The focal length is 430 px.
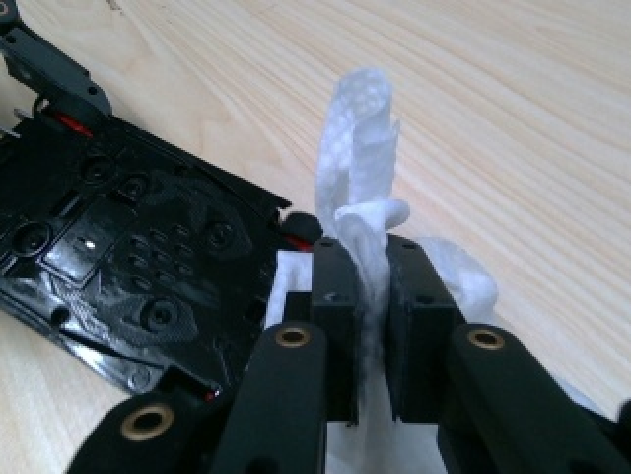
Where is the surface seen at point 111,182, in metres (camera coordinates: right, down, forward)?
(-0.063, -0.017, 0.132)

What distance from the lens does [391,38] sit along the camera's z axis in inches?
8.93

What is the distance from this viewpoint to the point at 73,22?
26.2 centimetres

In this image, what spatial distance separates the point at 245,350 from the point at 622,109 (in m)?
0.192

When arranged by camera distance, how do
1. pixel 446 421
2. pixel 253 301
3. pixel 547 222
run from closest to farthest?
pixel 446 421, pixel 253 301, pixel 547 222

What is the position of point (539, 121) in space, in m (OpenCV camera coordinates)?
(0.097, -0.050, 0.184)

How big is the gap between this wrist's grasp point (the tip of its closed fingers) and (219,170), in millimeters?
54

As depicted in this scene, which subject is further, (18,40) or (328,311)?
(18,40)

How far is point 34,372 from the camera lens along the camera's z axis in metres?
0.138

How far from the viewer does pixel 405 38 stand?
0.226 meters

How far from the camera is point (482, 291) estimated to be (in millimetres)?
98

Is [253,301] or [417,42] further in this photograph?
[417,42]

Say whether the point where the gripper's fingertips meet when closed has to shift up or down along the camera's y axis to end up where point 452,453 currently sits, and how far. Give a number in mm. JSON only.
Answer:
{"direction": "down", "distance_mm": 28}

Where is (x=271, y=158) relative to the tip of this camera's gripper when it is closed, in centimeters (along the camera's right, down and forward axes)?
(-2.9, -4.0, 7.1)

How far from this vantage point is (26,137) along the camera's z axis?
13.8cm

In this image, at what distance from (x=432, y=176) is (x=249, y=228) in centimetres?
8.5

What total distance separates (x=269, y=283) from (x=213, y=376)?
25 mm

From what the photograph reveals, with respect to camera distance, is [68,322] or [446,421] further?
[68,322]

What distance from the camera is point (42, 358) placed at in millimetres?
141

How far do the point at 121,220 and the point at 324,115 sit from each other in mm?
106

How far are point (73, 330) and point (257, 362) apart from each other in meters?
0.075

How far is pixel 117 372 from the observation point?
109 mm

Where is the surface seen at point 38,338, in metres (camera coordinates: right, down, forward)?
(-0.093, 0.034, 0.145)

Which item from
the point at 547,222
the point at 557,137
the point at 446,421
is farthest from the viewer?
the point at 557,137

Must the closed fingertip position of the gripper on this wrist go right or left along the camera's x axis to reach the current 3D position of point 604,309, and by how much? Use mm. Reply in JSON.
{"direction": "right", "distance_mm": 82}

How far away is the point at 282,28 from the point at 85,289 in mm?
185

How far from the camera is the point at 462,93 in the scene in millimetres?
198
